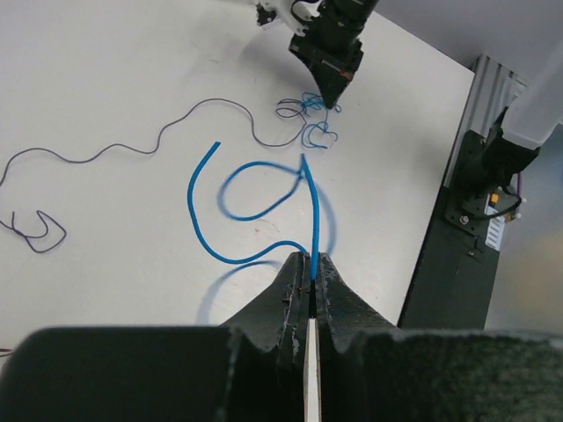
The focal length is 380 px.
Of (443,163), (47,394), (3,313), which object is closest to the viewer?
(47,394)

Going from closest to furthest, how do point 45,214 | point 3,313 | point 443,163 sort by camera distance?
point 3,313 < point 45,214 < point 443,163

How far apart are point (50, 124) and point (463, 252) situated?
2.029 feet

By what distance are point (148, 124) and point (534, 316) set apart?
66.3 centimetres

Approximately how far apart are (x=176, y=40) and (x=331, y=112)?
10.36 inches

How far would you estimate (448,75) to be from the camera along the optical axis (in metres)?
0.717

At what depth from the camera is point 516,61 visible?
0.743m

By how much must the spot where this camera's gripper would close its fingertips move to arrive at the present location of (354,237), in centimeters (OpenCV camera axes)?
(9.6, 2.0, 40.8)

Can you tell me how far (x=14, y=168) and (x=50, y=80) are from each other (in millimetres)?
134

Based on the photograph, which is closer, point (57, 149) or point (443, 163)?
point (57, 149)

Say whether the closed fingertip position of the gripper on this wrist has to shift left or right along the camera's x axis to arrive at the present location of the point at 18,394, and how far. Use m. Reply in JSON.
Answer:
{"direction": "left", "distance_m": 0.032}

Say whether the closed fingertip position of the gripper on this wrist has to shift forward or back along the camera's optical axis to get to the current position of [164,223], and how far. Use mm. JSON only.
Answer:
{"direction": "forward", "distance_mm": 354}

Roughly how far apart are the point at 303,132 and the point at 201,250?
0.241 m

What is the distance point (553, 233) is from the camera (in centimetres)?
64.7

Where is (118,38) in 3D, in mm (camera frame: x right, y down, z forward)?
(-239, -254, 580)

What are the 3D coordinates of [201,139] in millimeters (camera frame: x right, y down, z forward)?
(-112, -102, 554)

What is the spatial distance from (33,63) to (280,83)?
1.111 feet

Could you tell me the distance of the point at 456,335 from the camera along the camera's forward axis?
3.1cm

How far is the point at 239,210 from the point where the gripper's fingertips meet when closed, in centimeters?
38.9

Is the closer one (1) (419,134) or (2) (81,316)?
(2) (81,316)

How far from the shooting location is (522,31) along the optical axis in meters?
0.691

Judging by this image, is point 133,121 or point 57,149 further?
point 133,121

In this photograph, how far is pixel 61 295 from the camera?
1.475ft

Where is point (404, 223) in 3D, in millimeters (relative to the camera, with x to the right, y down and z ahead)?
(192, 20, 584)

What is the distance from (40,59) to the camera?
544 millimetres

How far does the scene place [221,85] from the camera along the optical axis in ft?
1.943

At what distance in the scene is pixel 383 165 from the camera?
2.000 ft
